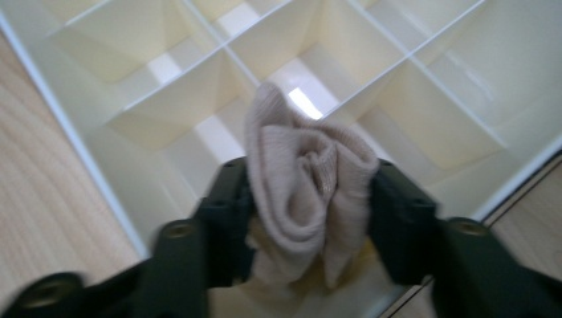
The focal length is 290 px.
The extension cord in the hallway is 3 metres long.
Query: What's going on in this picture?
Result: A black gripper is holding a bunched-up beige cloth over a cream-coloured tray with compartments, which sits on a wood-look surface.
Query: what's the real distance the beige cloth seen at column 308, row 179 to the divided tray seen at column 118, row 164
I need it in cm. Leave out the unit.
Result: 7.5
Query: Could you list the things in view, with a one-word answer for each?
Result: Cloth, tray, gripper
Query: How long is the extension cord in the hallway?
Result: The extension cord in the hallway is 3 metres long.
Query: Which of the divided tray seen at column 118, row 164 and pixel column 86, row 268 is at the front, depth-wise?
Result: divided tray seen at column 118, row 164
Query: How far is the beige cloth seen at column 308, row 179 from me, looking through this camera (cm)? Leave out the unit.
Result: 9.1
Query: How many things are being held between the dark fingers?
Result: Just one
